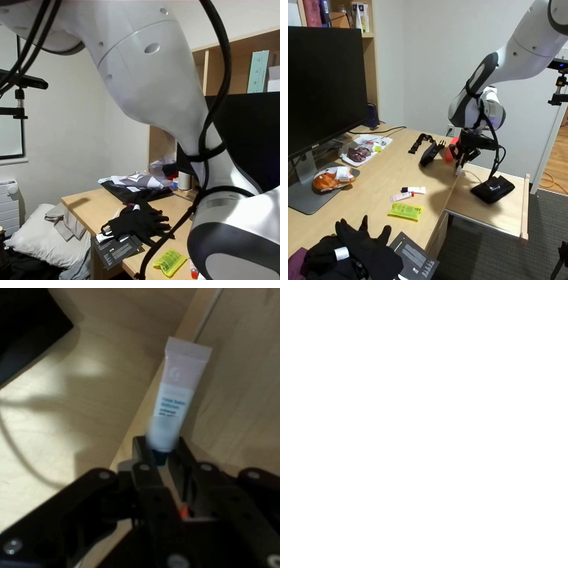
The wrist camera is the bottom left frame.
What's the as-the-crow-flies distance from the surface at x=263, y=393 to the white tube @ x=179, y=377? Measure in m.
Somewhere around 0.066 meters.
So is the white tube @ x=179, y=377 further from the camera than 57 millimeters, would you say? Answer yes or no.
Yes.
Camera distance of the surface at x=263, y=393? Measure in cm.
Around 17.7 centimeters.
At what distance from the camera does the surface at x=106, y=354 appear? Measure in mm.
Depth: 219 millimeters.
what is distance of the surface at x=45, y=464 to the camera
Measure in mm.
Looks like 239 millimeters.
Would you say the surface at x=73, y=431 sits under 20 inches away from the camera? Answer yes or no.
Yes.
